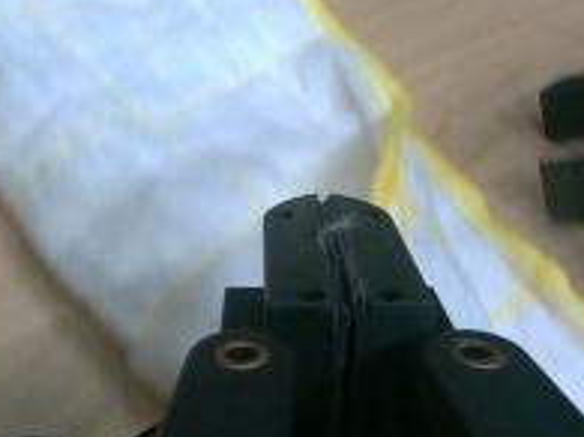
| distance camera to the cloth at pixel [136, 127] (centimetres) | 16.6 |
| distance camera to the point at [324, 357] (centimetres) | 8.2 |
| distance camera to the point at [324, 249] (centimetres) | 9.6 |
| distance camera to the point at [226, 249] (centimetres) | 14.7 |
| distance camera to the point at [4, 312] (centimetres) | 14.4 |
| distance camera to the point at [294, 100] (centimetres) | 20.2 |
